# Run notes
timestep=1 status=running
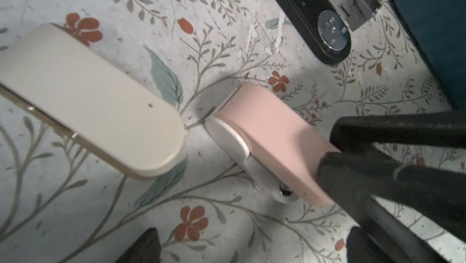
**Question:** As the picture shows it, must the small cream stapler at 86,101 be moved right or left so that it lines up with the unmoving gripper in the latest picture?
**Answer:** right

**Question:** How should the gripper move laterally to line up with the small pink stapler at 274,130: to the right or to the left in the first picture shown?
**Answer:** right

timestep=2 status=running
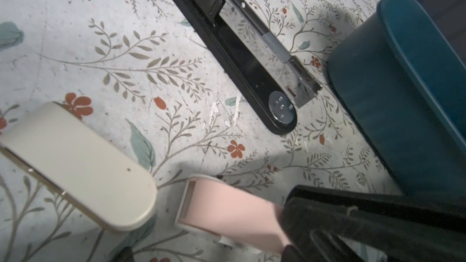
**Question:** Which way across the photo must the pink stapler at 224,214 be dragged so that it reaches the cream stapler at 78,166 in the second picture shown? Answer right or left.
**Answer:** left

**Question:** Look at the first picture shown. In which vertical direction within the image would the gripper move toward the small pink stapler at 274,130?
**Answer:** up

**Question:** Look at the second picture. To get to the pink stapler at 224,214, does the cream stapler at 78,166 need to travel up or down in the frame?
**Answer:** down

